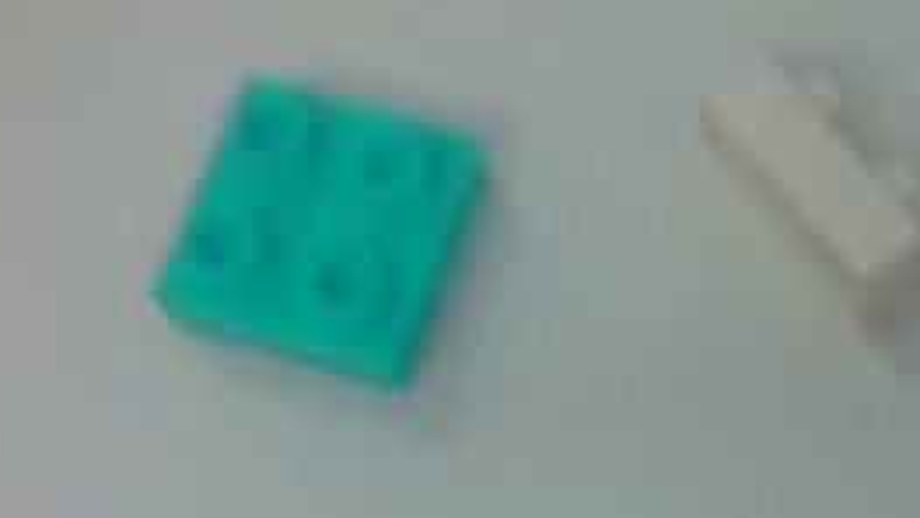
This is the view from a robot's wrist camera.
Prompt: If paper is unrolled rightward across the image from beyond both, which of the green block located at 316,246 or the white block located at 774,124 vanishes under it first?
Response: The green block.

Prompt: In a pixel editor, which arrow, left or right, would you hold to drag a marker placed on the green block located at 316,246 over to the white block located at 774,124?
Response: Right.

